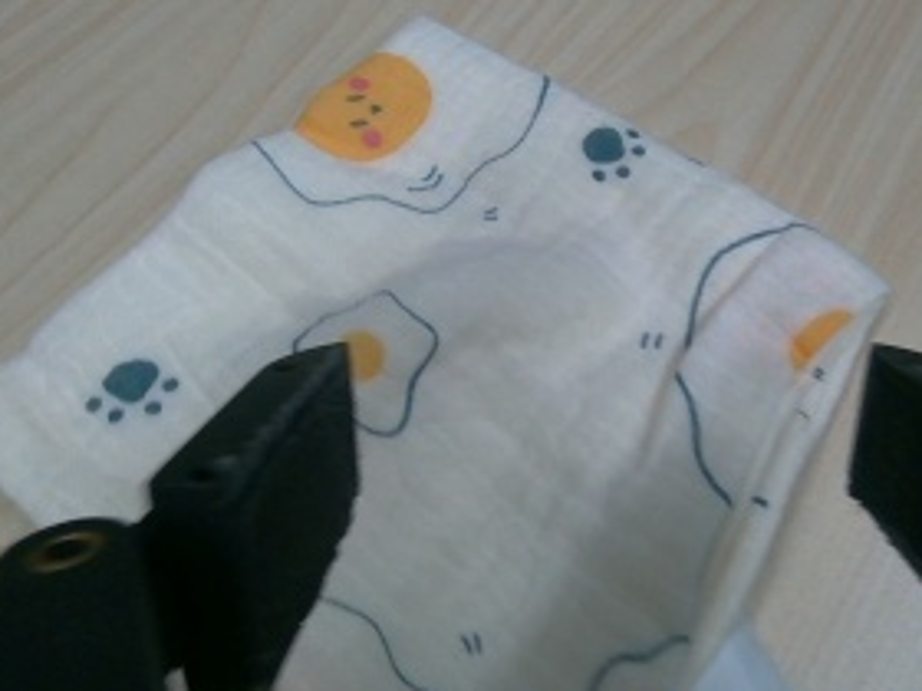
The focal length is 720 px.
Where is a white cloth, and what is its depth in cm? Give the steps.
Position in the image: (604, 320)
Edge pixels: (226, 154), (703, 664)
Apparent size = sqrt((703 - 226)**2 + (664 - 154)**2) = 698 px
Real size ~ 15.3 cm
Distance from the camera = focal length * real size / apparent size = 720 * 15.3 / 698 = 15.8 cm
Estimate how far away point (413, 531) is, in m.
0.144
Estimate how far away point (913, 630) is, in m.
0.140
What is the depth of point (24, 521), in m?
0.146
